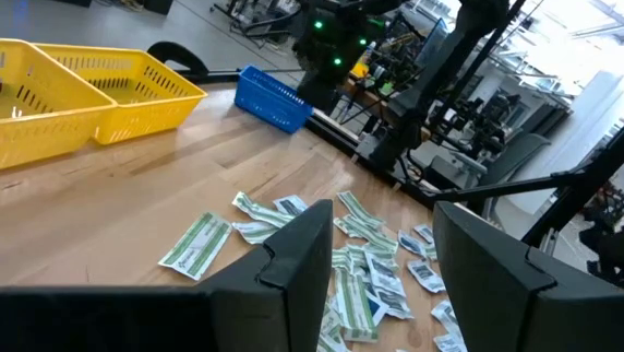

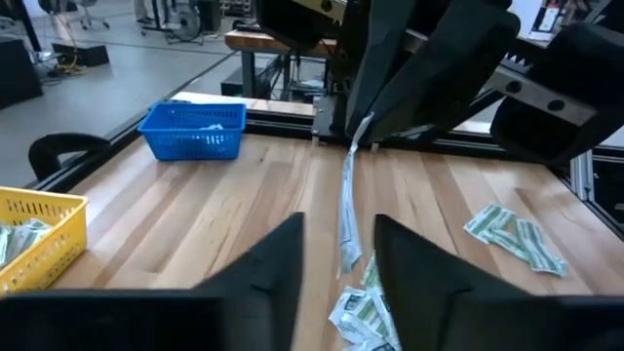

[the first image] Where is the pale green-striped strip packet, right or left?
left
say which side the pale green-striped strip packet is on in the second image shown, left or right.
right
